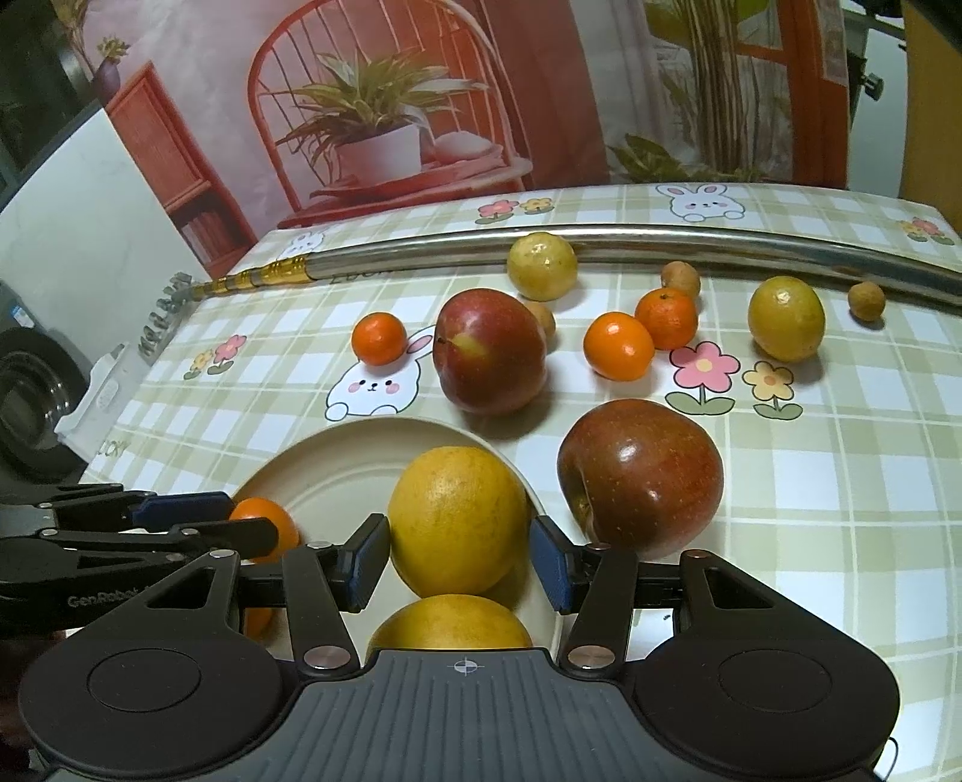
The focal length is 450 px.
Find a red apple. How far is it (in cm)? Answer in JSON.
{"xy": [489, 340], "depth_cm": 22.0}
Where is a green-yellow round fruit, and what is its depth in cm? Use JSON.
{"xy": [459, 517], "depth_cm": 13.2}
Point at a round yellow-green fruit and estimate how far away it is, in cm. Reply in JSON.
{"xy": [542, 261], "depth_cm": 28.2}
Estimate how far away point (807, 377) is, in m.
0.20
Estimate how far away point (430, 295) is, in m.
0.35
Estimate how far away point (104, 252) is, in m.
1.00
